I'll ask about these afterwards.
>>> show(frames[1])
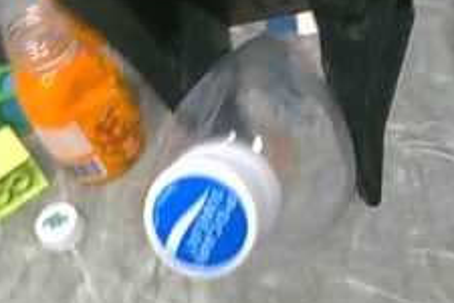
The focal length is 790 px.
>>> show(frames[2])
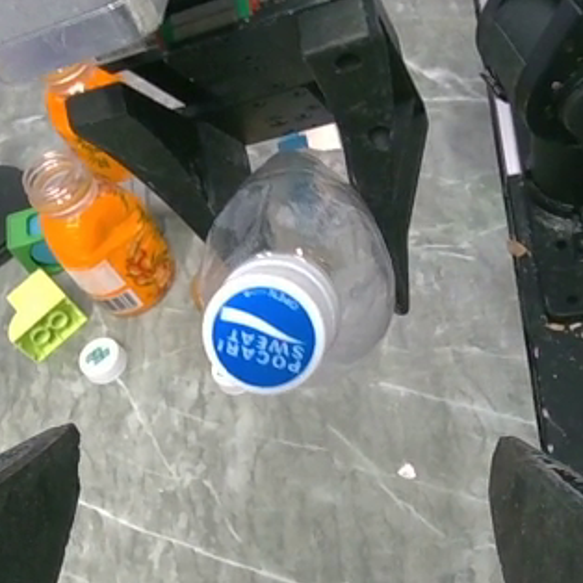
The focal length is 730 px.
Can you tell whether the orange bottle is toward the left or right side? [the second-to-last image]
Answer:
left
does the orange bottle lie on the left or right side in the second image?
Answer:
left
